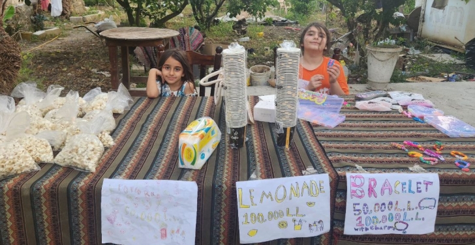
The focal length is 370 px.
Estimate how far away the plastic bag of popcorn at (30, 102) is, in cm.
200.2
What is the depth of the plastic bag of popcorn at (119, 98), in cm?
206.6
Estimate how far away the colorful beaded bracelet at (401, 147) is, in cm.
162.2
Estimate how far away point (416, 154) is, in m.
1.553
